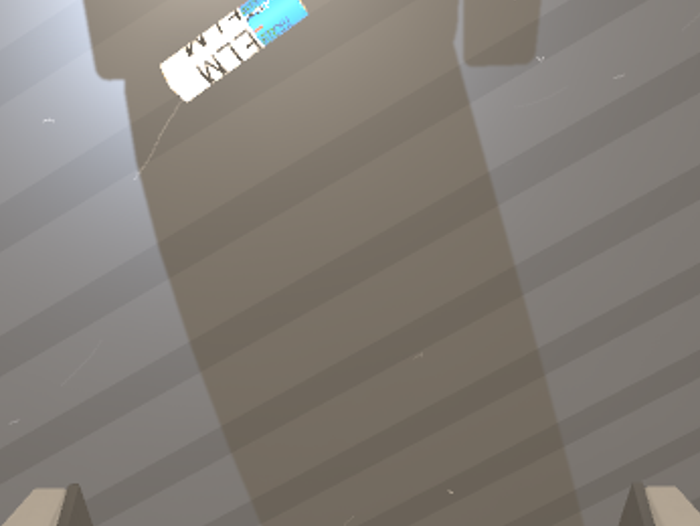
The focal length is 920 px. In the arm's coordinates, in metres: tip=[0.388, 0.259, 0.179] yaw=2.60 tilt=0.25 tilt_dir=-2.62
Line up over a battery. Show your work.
Battery: at (233, 39)
Where the gripper would land: (266, 52)
Error right in the image: about -0.011 m
Error up in the image: about 0.007 m
Image right, in the arm's axes = (cos(yaw), sin(yaw)) = (cos(2.60), sin(2.60)) = (-0.857, 0.516)
Image up, in the arm's axes = (-sin(yaw), cos(yaw)) = (-0.516, -0.857)
Move = error right * image right + error up * image up = -0.011 * (-0.857, 0.516) + 0.007 * (-0.516, -0.857) = (0.006, -0.012) m
Target = tip + move = (0.388, 0.259) + (0.006, -0.012) = (0.394, 0.247) m
Distance to move = sqrt(0.006^2 + (-0.012)^2) = 0.013 m
Already lined up (within 0.02 m)? 0.013 < 0.02, so yes
